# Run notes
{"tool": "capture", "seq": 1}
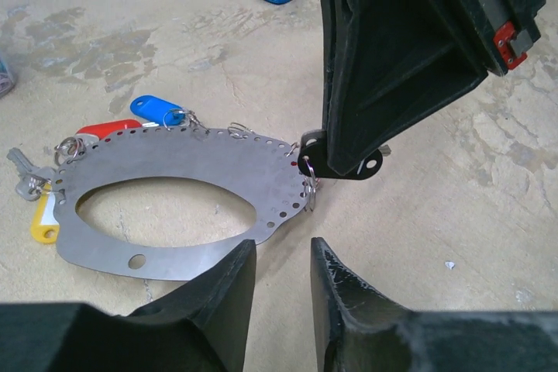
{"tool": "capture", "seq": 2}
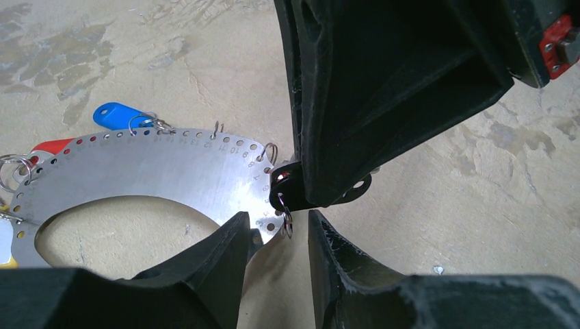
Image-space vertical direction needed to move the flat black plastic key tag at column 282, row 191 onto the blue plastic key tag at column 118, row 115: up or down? up
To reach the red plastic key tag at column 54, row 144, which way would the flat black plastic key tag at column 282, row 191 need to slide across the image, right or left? left
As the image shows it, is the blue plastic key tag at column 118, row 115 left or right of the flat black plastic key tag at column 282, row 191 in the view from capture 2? left
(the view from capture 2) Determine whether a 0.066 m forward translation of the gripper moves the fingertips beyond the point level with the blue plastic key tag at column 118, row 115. nope
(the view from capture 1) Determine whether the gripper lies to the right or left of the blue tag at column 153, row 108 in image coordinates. right
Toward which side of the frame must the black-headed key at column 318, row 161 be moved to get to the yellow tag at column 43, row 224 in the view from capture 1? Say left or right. left
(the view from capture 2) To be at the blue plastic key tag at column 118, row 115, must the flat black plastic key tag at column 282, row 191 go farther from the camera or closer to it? farther
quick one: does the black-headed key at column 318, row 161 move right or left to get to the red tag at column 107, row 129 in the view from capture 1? left
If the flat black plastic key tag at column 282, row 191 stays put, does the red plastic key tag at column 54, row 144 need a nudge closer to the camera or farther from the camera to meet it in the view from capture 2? closer
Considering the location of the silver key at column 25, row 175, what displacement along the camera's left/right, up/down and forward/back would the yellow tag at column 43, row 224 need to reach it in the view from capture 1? 0.028 m to the left / 0.031 m up / 0.019 m forward
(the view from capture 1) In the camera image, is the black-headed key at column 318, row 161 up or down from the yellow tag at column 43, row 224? up
